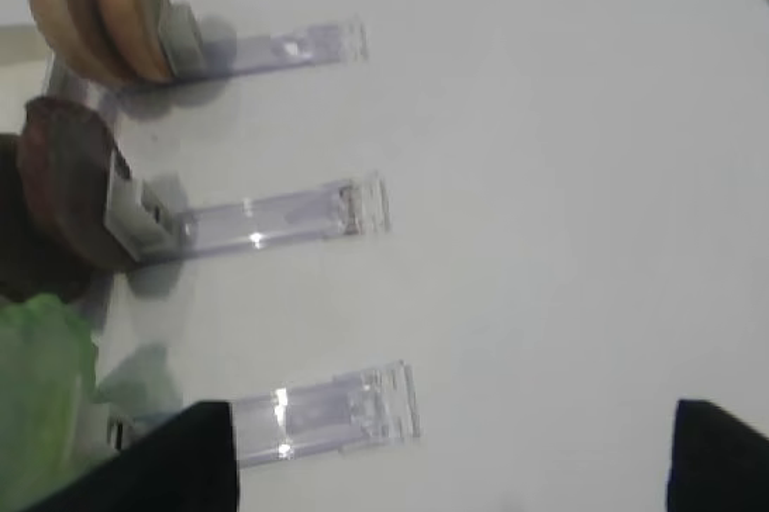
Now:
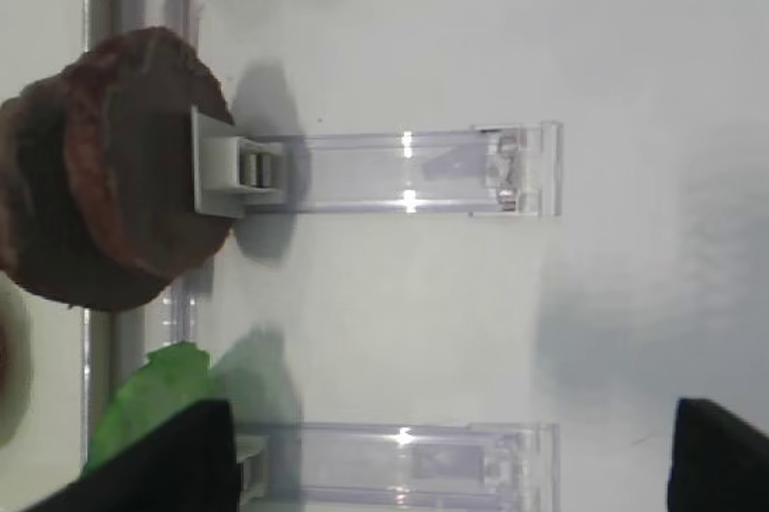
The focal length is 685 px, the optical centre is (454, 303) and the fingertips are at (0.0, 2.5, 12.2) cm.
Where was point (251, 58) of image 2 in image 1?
[157, 172]
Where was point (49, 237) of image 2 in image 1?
out of view
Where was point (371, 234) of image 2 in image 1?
[245, 263]
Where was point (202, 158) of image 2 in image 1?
[114, 192]
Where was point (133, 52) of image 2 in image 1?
[75, 108]
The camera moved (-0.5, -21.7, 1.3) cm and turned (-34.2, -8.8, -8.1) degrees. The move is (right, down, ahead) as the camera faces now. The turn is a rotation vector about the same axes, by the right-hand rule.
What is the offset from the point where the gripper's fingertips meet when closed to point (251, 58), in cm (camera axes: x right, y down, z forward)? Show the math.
Match in image 1: (157, 172)
Lens distortion: small
Corrected for the turn = (157, 172) rotated by (34.2, 8.8, 8.1) degrees = (251, -408)
Disparity in y = -408 − 58 = -466 px
Pixels from centre = -408 − 303 = -711 px
Depth = (focal length × move down − pixels from centre × move ahead) ÷ disparity = (685 × (-21.7) − (-711) × 1.3) ÷ (-466) = (-14864.5 − (-924.3)) ÷ (-466) = -13940.2 ÷ (-466) = 29.9 cm
Right of the camera ≈ -8.8 cm
Down from the camera ≈ -10.6 cm
From the fingertips = (right, down, depth) − fingertips = (-8.8, -10.6, 29.9) − (0.0, 2.5, 12.2) = (-8.8, -13.1, 17.7) cm
Would closing now pinch that exact spot? no
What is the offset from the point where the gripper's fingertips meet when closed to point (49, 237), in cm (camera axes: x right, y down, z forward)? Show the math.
Match in image 1: out of view, so can't triangulate
Depth ≈ 23.9 cm
Right of the camera ≈ -13.9 cm
Down from the camera ≈ -2.3 cm
From the fingertips = (right, down, depth) − fingertips = (-13.9, -2.3, 23.9) − (0.0, 2.5, 12.2) = (-13.9, -4.8, 11.7) cm
Would closing now pinch that exact spot? no
